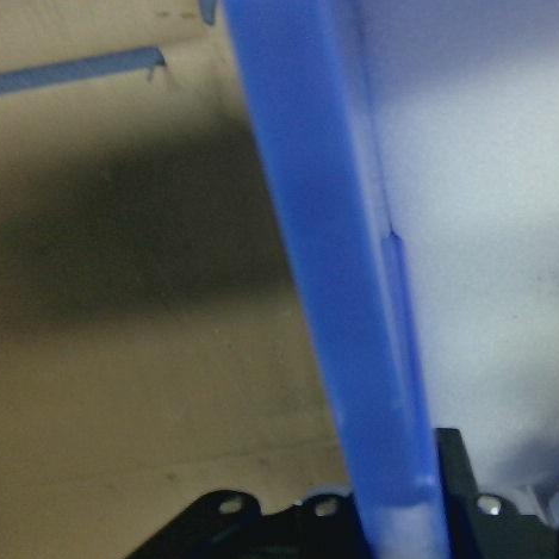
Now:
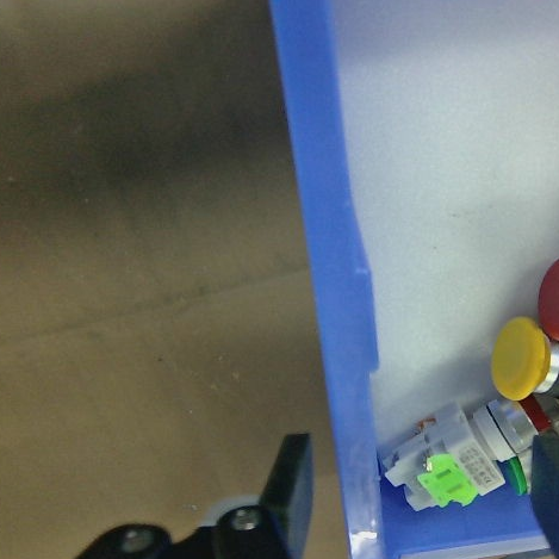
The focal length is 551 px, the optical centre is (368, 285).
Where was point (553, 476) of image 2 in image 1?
on the gripper
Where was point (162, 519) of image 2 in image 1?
out of view
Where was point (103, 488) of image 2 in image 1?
out of view
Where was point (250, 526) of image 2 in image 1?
on the gripper
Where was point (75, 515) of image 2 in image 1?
out of view
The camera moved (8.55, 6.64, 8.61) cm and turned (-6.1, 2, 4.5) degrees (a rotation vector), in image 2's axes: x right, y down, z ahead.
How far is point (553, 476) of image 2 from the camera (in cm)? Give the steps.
In image 1: it moves with the camera, so can't triangulate
Depth by eye ≈ 12.8 cm
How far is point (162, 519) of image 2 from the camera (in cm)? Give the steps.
In image 1: out of view, so can't triangulate
Depth by eye ≈ 32.5 cm
